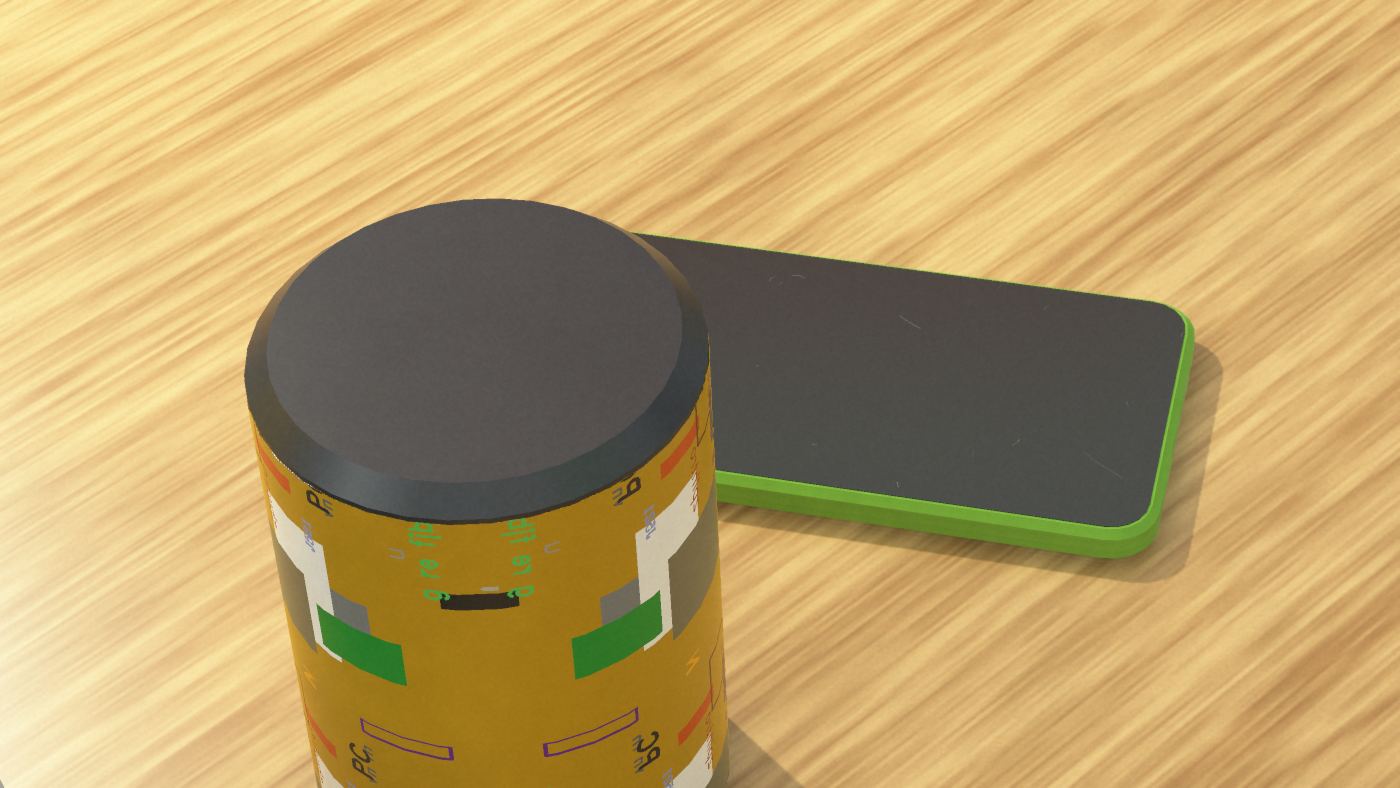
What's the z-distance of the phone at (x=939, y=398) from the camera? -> 665 millimetres
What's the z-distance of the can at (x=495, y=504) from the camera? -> 510 millimetres
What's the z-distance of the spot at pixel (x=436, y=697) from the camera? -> 539 millimetres
